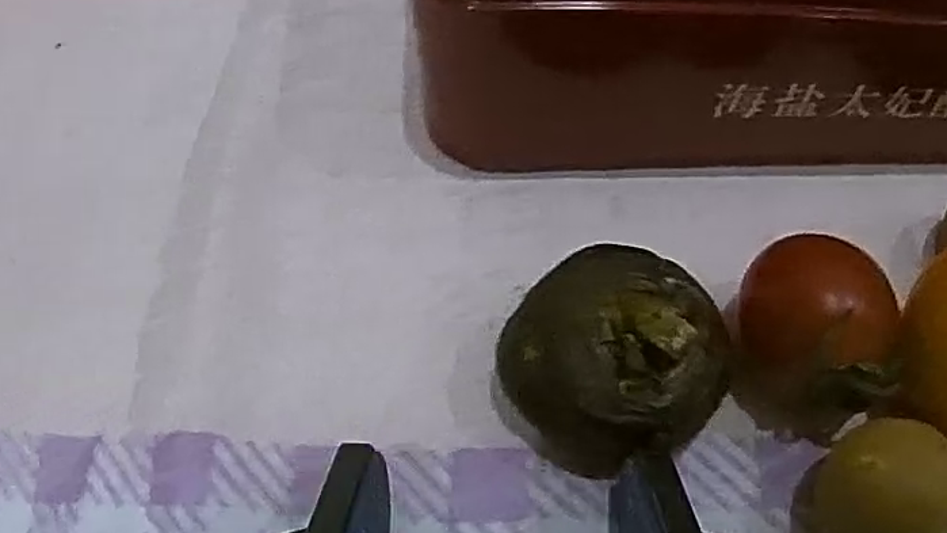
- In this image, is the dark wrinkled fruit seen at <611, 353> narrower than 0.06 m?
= Yes
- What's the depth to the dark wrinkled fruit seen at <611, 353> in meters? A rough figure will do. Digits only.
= 0.12
